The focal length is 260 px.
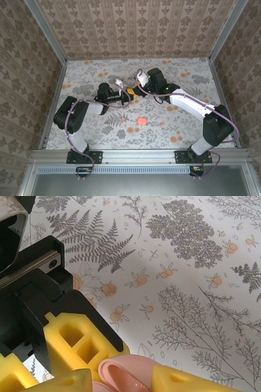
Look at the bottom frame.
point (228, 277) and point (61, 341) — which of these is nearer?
point (61, 341)

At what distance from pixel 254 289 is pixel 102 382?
0.269m

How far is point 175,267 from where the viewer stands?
341 millimetres

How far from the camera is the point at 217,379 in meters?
0.274

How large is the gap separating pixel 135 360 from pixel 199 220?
320 millimetres

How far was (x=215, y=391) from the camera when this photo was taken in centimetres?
7.3

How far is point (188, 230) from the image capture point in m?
0.369

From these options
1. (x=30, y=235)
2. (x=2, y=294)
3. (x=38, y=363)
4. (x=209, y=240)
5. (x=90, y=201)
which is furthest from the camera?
(x=90, y=201)

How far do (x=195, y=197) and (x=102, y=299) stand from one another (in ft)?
0.736

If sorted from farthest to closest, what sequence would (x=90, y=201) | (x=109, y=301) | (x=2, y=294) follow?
(x=90, y=201)
(x=109, y=301)
(x=2, y=294)

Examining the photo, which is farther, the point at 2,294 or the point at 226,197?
the point at 226,197

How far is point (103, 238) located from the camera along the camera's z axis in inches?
14.68

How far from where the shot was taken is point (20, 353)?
15.1cm

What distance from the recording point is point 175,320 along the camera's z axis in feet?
1.006

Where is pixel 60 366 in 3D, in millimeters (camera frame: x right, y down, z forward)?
(-34, 35, 123)

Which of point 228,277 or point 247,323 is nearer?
point 247,323

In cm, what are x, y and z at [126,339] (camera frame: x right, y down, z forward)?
(-0.5, 5.3, 29.9)

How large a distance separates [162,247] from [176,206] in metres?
0.083

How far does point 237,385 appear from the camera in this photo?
0.270 m

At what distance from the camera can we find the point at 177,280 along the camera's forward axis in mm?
332

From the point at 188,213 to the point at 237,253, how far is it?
0.314 ft

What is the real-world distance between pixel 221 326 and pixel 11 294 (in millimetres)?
248

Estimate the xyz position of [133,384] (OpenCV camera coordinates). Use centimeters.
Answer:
(0.1, 3.5, 10.1)
